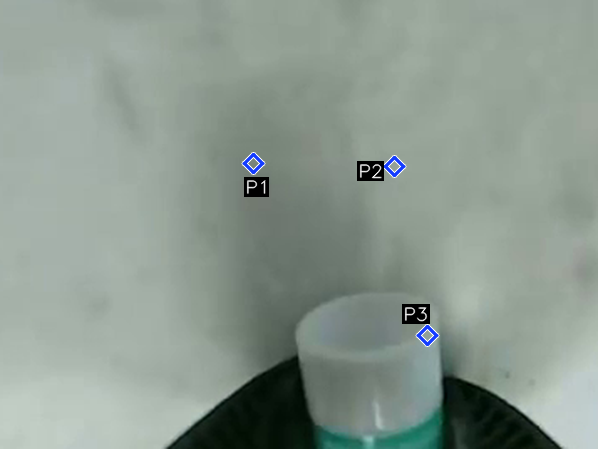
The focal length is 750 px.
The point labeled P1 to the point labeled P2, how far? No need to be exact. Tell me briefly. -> Around 2cm, point to point.
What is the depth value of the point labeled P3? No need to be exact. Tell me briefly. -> 11cm or so.
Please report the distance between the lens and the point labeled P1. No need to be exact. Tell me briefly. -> I'd estimate 12cm.
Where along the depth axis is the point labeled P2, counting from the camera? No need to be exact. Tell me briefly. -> It's about 12cm away.
